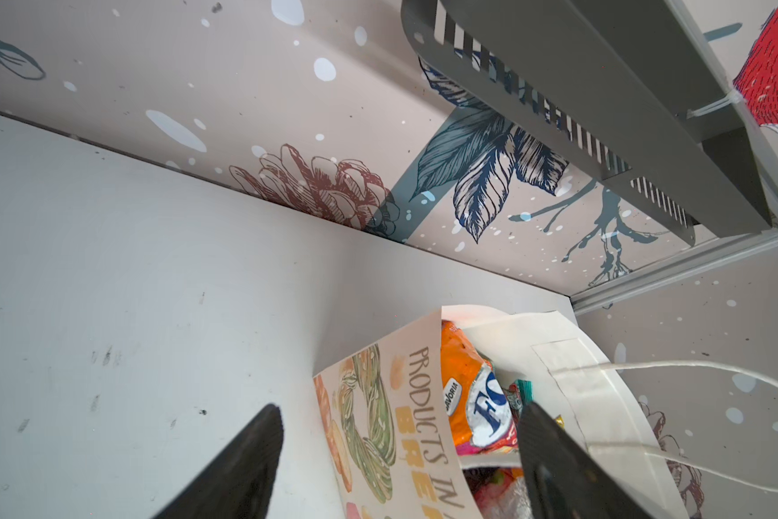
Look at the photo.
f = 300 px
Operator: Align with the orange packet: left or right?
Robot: right
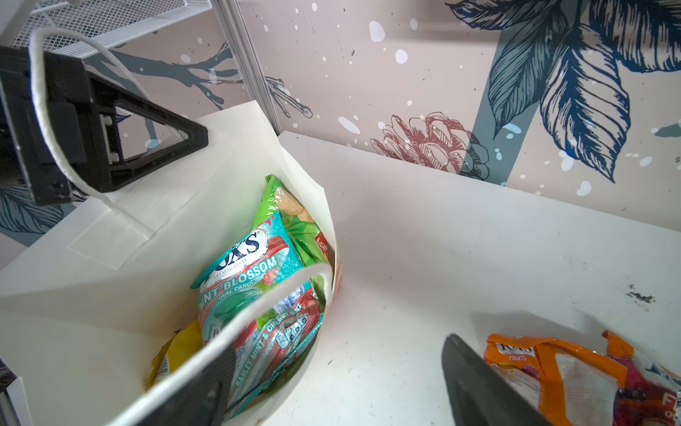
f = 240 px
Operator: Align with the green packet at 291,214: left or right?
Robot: left
